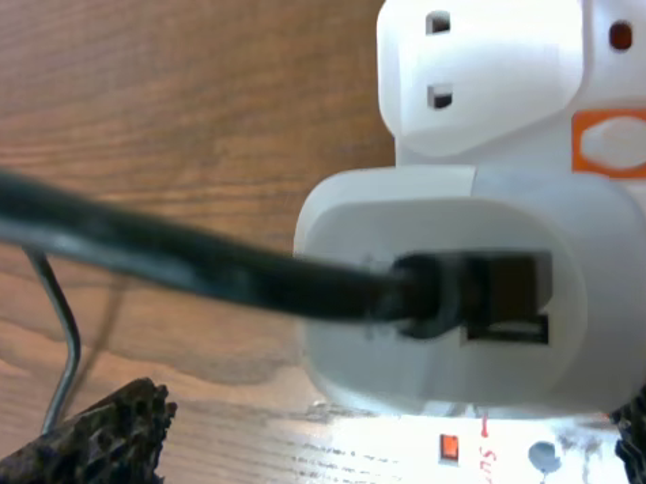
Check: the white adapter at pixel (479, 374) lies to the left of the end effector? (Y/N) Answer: N
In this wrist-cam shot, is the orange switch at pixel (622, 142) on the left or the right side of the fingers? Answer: right
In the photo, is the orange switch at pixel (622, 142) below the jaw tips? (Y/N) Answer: N
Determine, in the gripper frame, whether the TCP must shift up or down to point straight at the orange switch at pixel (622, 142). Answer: up
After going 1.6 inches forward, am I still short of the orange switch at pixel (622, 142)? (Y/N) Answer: N
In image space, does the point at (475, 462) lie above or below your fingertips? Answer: below
